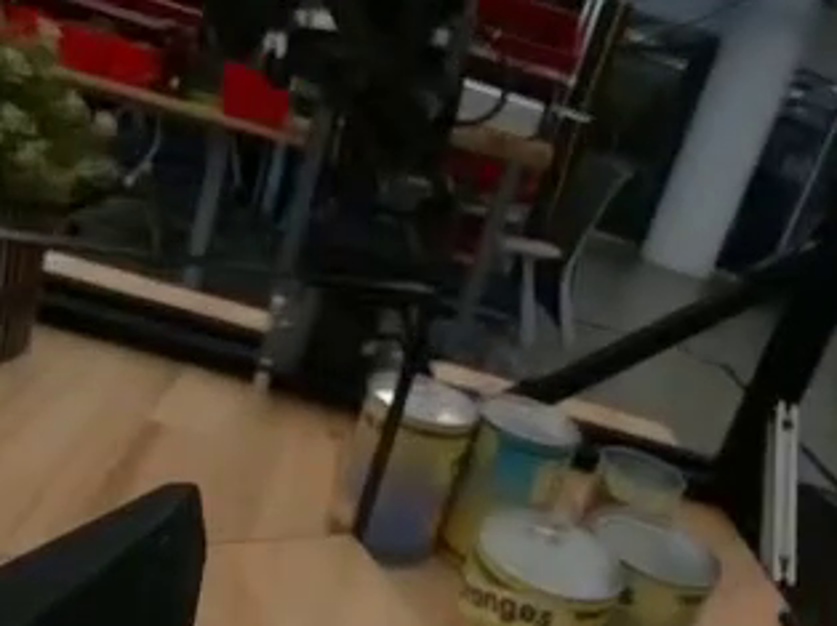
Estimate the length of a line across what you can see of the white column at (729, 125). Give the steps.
Physical span ≈ 42.3 cm
Edge pixels: (696, 111), (767, 141)
Span in the image = √((767 - 696)² + (141 - 111)²) = 77 px
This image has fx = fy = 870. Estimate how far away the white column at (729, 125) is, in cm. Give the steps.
Depth = focal length · physical span / span in the image = 870 · 42.3 / 77 = 477.9 cm
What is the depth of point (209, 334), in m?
0.723
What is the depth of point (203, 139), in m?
3.470
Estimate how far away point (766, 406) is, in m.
0.722
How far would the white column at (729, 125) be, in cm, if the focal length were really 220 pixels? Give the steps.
Depth = focal length · physical span / span in the image = 220 · 42.3 / 77 = 120.9 cm
